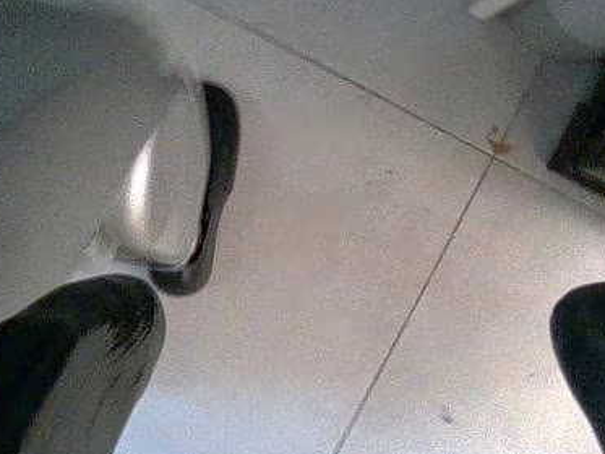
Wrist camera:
depth at the point at 511,96: 61.2 centimetres
depth at the point at 445,153: 61.3 centimetres
depth at the point at 21,323: 7.5 centimetres
depth at the point at 542,99: 61.1 centimetres
depth at the point at 299,59: 58.9 centimetres
depth at the point at 586,21: 47.9 centimetres
